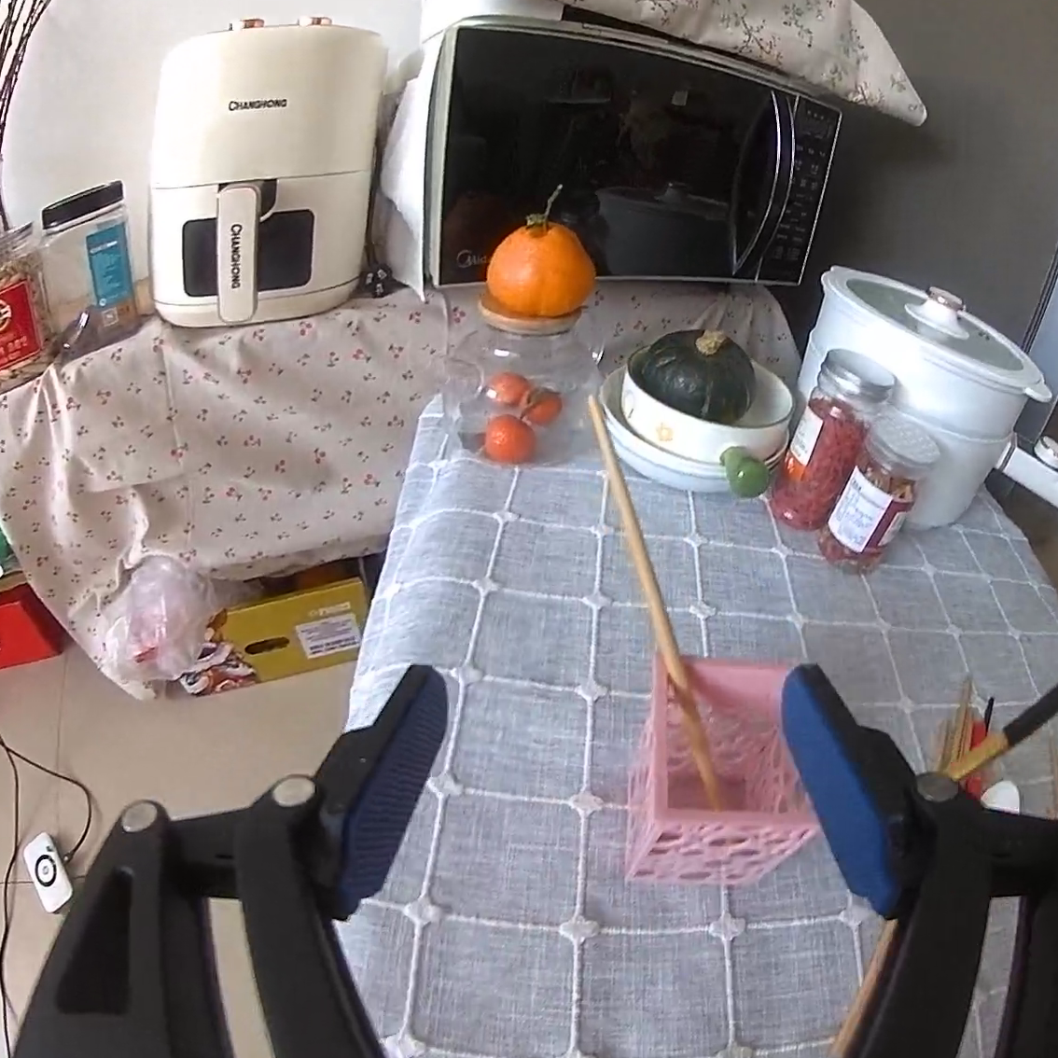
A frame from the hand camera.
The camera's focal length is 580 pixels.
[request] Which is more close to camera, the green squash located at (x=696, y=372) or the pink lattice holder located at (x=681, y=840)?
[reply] The pink lattice holder sits closer.
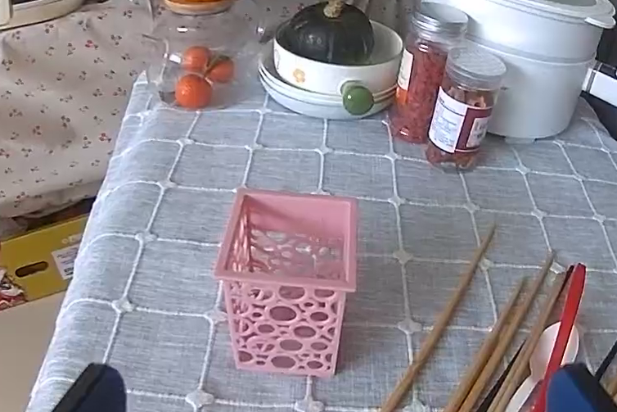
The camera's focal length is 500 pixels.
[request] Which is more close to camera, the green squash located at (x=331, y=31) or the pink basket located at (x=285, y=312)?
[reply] The pink basket sits closer.
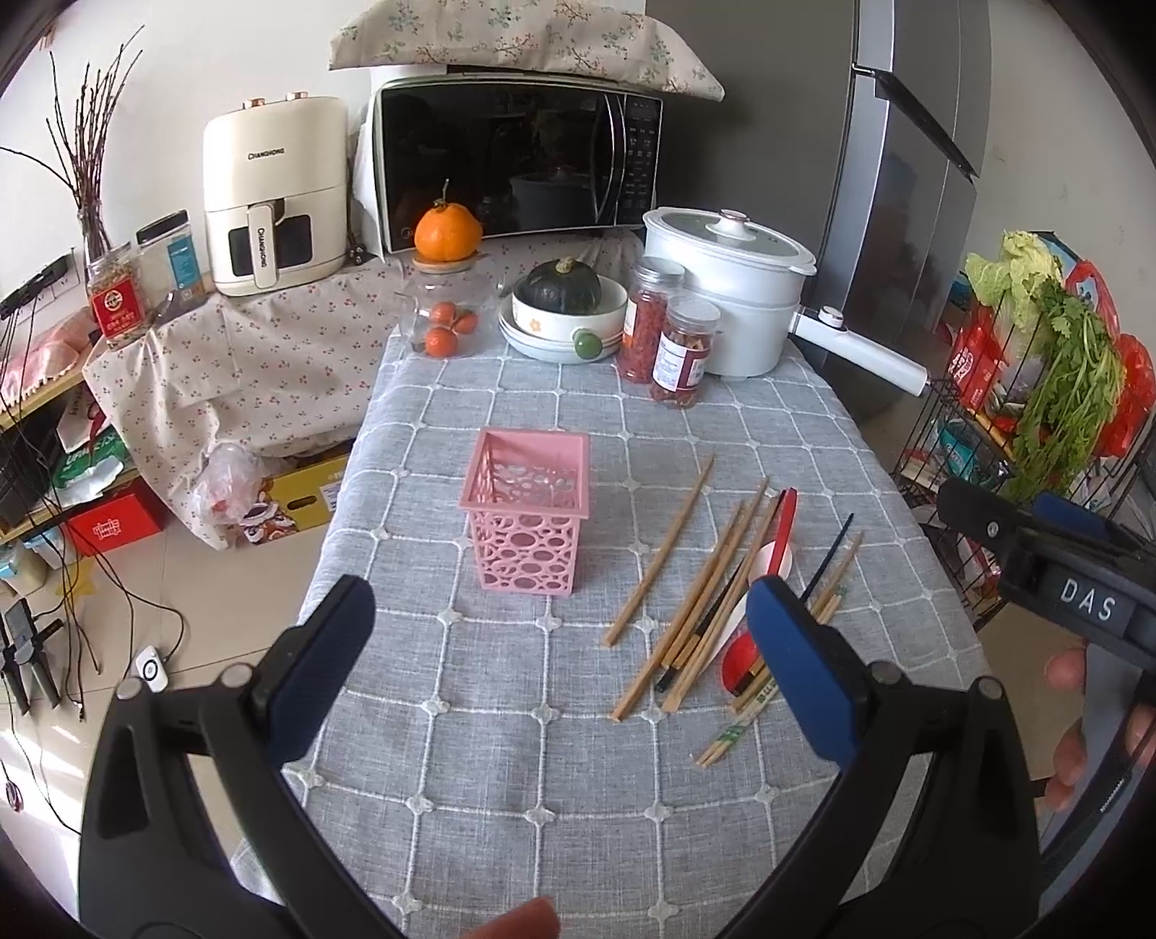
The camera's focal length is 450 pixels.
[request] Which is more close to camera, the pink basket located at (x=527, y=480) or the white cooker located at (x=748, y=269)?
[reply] The pink basket sits closer.
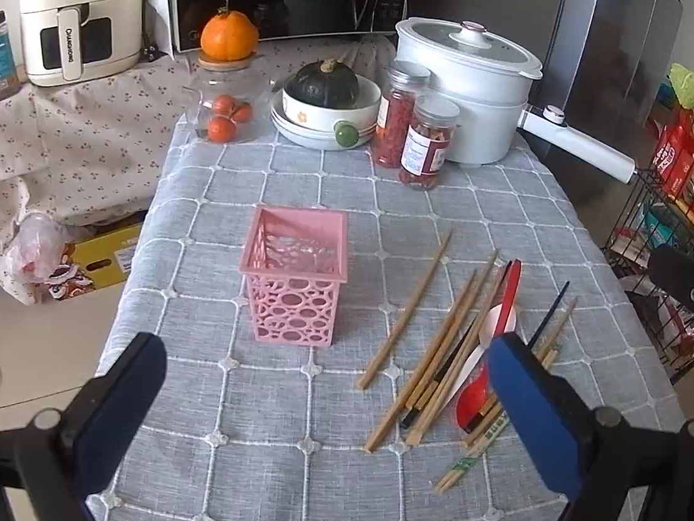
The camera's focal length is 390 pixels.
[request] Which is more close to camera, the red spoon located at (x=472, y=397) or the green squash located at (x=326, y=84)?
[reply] The red spoon sits closer.
